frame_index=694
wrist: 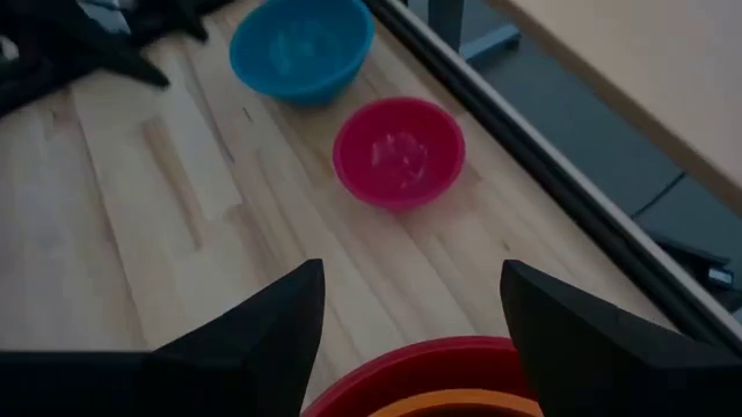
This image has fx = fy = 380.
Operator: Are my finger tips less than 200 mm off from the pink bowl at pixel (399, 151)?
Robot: no
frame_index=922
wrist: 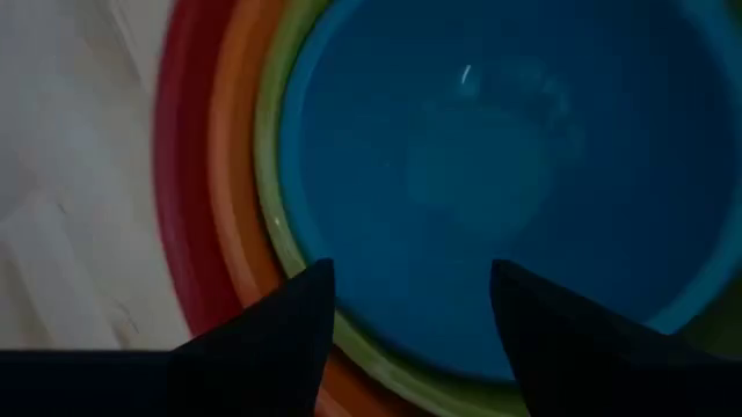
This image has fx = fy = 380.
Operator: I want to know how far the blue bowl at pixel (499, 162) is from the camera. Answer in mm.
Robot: about 161 mm
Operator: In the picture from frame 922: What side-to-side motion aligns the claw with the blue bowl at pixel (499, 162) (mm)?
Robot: right: 42 mm
